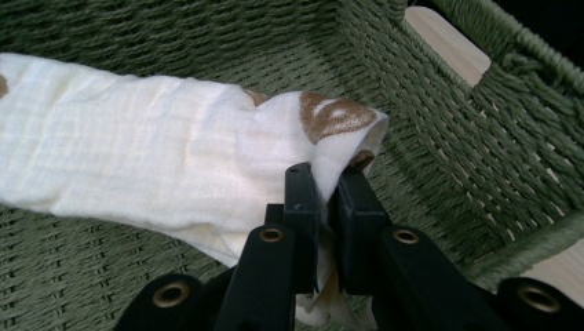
Compute the depth of the spot at x=39, y=35 in camera coordinates. (Unit: millimetres) -> About 208 mm
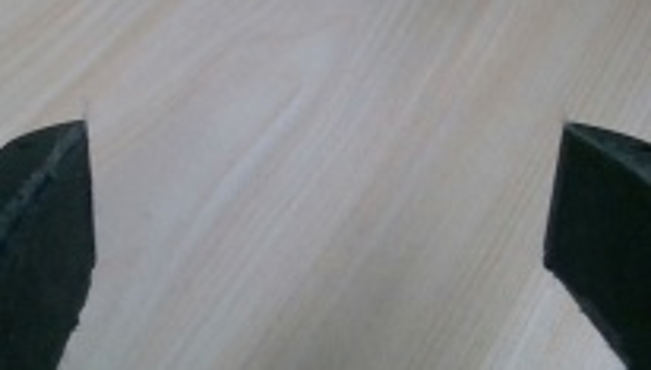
Compute the depth of the spot at x=643, y=23 in camera coordinates. (Unit: millimetres) -> About 230 mm
